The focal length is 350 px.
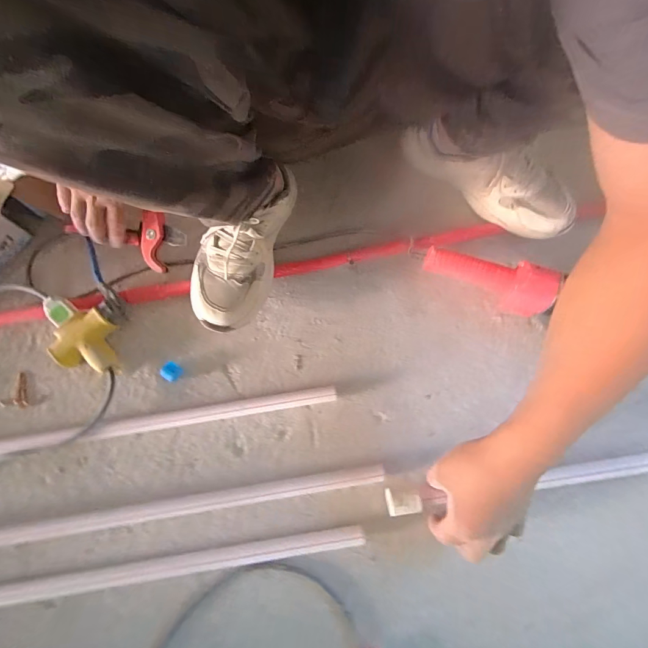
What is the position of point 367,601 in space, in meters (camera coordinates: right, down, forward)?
(0.050, 0.317, 0.423)

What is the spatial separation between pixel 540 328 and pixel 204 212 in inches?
18.67

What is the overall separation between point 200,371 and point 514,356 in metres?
0.446

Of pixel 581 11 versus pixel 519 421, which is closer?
pixel 581 11

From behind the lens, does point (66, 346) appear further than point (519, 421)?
Yes

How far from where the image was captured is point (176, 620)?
1.381ft

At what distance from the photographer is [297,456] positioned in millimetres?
464

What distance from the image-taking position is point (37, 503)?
45.3cm

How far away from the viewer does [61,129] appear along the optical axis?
155mm

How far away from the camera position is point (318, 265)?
0.524 meters

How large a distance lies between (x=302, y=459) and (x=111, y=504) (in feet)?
0.803

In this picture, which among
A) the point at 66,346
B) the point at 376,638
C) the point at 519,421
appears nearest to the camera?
the point at 519,421

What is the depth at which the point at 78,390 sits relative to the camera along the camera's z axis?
0.500 meters

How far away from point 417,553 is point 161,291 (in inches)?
19.68

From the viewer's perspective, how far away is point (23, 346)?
1.709ft

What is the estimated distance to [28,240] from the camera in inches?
22.31

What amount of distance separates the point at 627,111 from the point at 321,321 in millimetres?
389

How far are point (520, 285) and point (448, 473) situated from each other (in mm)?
252

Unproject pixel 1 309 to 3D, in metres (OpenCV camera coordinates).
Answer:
(-0.505, -0.024, 0.532)

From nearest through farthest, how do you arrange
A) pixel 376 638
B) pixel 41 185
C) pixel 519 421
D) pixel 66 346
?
pixel 519 421, pixel 376 638, pixel 66 346, pixel 41 185

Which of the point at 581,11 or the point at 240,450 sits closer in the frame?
the point at 581,11

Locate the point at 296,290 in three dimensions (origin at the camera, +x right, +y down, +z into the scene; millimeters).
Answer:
(-43, -54, 536)

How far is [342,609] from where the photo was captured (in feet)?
1.387
